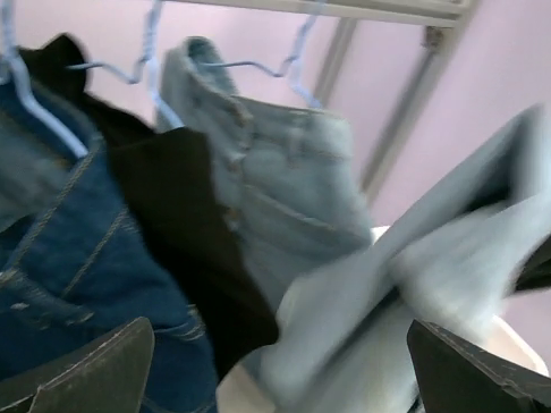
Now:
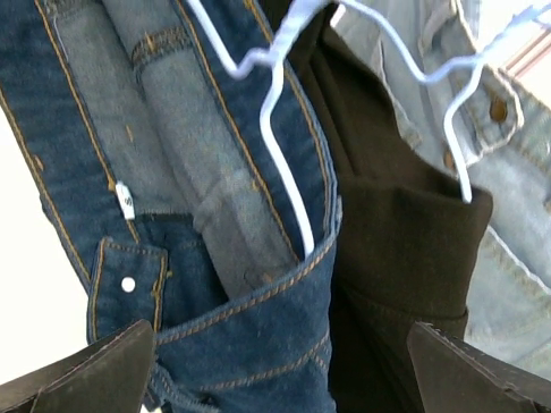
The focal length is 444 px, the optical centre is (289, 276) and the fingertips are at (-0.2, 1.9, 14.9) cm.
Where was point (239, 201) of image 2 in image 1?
[49, 176]
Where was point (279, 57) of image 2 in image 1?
[9, 51]
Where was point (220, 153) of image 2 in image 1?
[28, 155]
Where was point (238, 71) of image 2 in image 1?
[2, 79]
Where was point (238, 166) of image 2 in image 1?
[42, 157]
